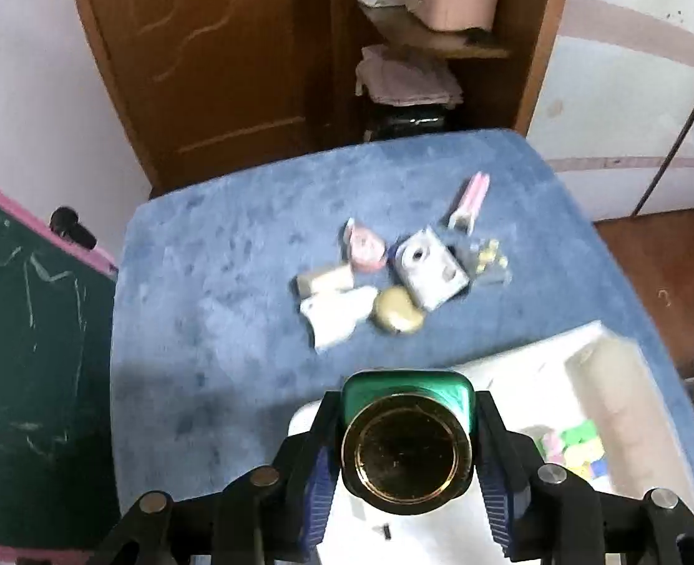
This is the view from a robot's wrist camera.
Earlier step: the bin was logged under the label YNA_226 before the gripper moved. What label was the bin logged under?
YNA_226

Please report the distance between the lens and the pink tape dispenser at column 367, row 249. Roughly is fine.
43 centimetres

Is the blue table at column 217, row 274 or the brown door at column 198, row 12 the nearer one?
The blue table

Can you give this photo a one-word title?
Gripping

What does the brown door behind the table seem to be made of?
Wood

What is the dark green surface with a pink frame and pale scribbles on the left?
A chalkboard

